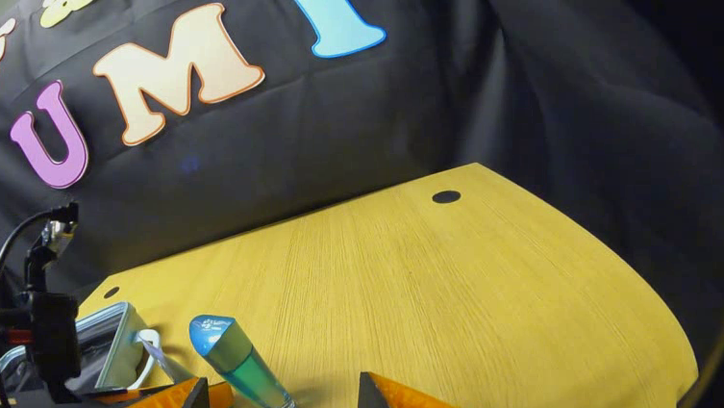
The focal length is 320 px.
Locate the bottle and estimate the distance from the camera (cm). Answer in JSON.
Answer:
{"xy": [239, 364], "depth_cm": 16.5}

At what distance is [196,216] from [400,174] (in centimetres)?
49.9

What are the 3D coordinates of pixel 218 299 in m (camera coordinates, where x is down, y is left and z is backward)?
(0.179, 0.235, -0.450)

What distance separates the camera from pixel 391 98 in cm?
64.3

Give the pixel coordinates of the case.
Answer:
(104, 355)

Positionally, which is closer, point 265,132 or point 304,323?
point 304,323

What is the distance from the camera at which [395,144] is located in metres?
0.679

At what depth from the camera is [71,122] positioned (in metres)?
0.508

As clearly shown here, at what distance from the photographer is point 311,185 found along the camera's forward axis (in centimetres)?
68.6

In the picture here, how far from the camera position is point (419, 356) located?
0.259 metres

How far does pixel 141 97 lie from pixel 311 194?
49.4 centimetres

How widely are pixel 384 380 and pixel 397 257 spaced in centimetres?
31.2

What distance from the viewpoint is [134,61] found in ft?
1.736

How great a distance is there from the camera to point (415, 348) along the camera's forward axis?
0.269 meters

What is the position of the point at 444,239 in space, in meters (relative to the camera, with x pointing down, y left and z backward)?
(0.054, -0.124, -0.446)

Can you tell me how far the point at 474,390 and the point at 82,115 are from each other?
3.195 ft

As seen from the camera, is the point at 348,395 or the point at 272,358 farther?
the point at 272,358

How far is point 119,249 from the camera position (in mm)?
660
